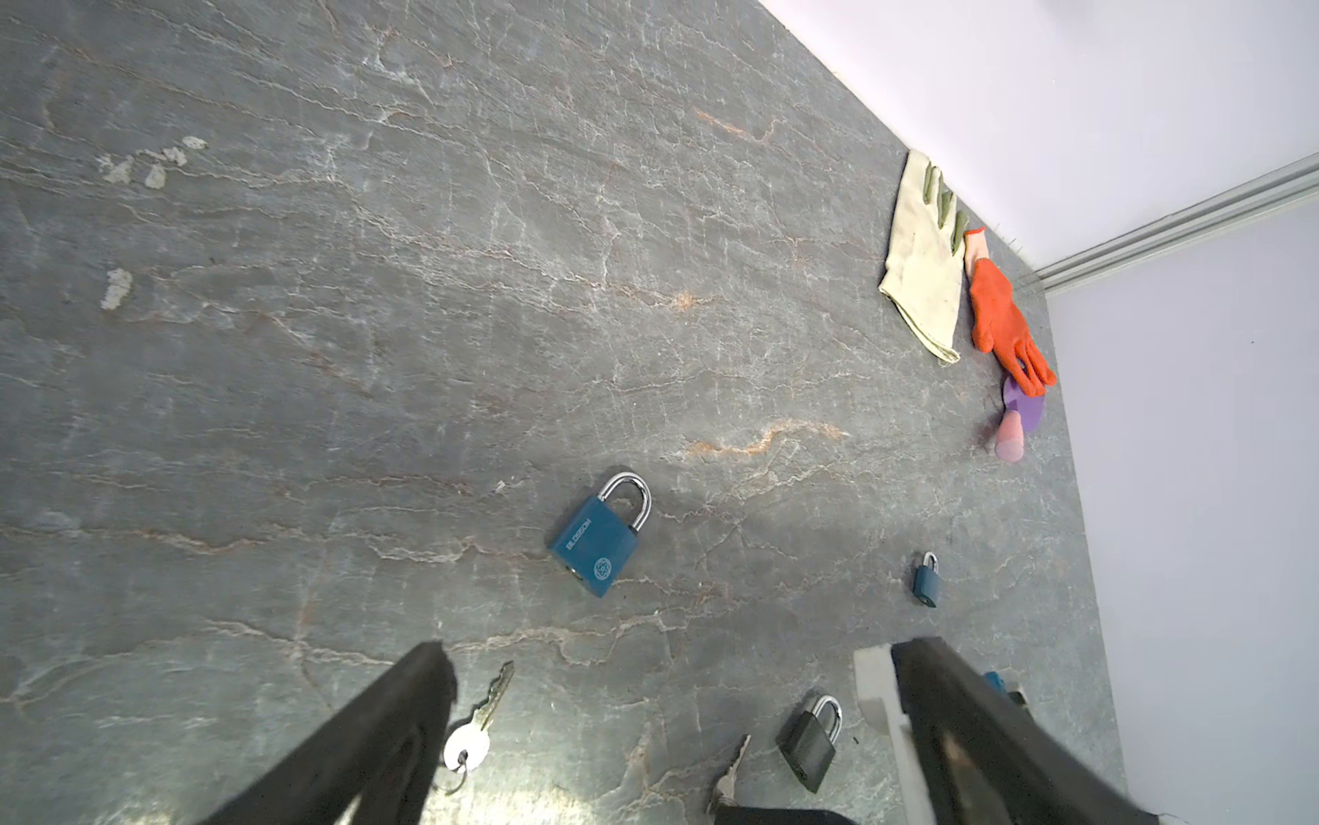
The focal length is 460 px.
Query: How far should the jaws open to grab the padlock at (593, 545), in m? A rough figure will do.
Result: Maybe 0.04 m.
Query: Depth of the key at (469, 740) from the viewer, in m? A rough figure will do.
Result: Approximately 0.21 m.
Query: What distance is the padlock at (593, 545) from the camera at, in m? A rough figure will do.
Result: I'd say 0.24 m.
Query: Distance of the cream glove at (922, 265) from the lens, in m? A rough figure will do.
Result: 0.52 m, roughly.
